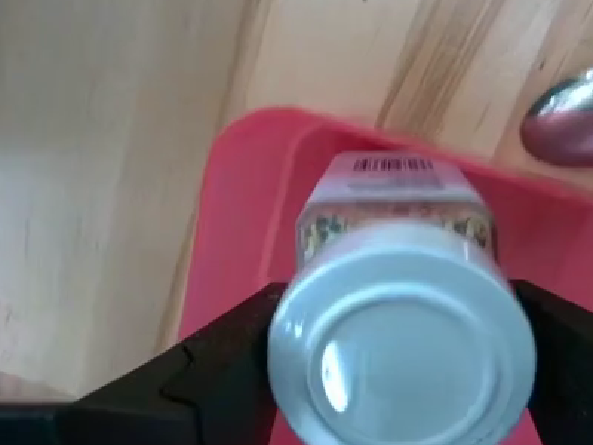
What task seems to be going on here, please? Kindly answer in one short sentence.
The gripper seems to be picking up or putting down a jar.
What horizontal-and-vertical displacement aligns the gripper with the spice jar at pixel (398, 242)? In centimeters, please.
0.3 to the left, 2.5 up
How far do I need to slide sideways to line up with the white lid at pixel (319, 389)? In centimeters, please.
1.6 to the left
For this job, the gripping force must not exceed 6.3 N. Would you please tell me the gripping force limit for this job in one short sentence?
The gripping force limit is 6.3 N.
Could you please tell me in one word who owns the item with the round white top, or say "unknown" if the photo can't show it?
Unknown
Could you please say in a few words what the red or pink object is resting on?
A wooden surface
